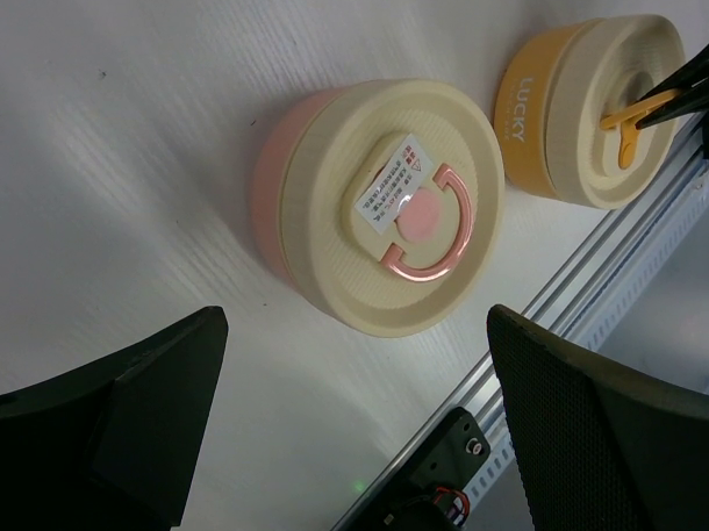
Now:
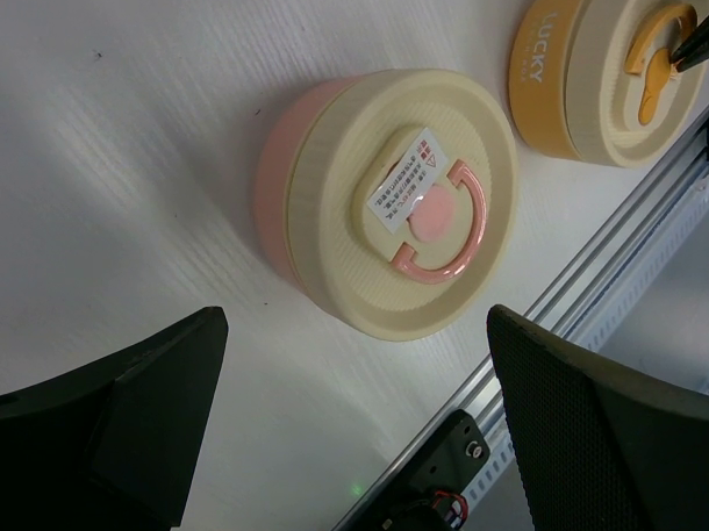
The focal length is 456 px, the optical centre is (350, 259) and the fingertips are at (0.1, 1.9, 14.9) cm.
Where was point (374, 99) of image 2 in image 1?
[360, 107]
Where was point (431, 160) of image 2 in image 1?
[416, 165]
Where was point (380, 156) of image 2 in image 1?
[367, 161]
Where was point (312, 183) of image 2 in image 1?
[301, 188]
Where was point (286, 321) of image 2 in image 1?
[285, 321]
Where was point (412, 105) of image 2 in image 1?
[397, 112]
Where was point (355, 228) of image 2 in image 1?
[345, 230]
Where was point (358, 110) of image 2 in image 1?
[345, 118]
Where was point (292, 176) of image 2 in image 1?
[284, 181]
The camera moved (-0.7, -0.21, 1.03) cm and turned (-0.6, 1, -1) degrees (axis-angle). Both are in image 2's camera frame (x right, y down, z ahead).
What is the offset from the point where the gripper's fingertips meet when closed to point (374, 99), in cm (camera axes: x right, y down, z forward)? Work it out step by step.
In image 1: (360, 107)
Lens distortion: small
With the camera's turn undone = (360, 107) rotated by (0.6, -1, 1) degrees = (355, 102)
Shift in x = 355 - 374 = -19 px
Pixels from centre = 355 - 350 = 5 px
Depth = (focal length × move right - pixels from centre × move ahead) / shift = (456 × (-0.7) - 5 × 1.03) / (-19) = (-319.2 - 5.15) / (-19) = -324.35 / (-19) = 17.1 cm
Right of the camera = (x - centre x) × depth / focal length = (374 - 350) × 17.1 / 456 = 0.9 cm
Down from the camera = (y - centre y) × depth / focal length = (99 - 259) × 17.1 / 456 = -6.0 cm
Offset = (right, down, depth) - fingertips = (0.9, -6.0, 17.1) - (0.1, 1.9, 14.9) = (0.8, -7.9, 2.2) cm
If I closed now, would that point be between the fingertips? no
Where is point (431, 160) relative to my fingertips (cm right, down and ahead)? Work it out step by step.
In image 1: (416, 165)
Lens distortion: small
With the camera's turn undone = (416, 165) rotated by (0.6, -1, 1) degrees = (410, 161)
Shift in x = 410 - 431 = -21 px
Pixels from centre = 410 - 350 = 60 px
Depth = (focal length × move right - pixels from centre × move ahead) / shift = (456 × (-0.7) - 60 × 1.03) / (-21) = (-319.2 - 61.8) / (-21) = -381 / (-21) = 18.1 cm
Right of the camera = (x - centre x) × depth / focal length = (431 - 350) × 18.1 / 456 = 3.2 cm
Down from the camera = (y - centre y) × depth / focal length = (160 - 259) × 18.1 / 456 = -3.9 cm
Offset = (right, down, depth) - fingertips = (3.2, -3.9, 18.1) - (0.1, 1.9, 14.9) = (3.1, -5.8, 3.2) cm
If I closed now, would that point be between the fingertips? no
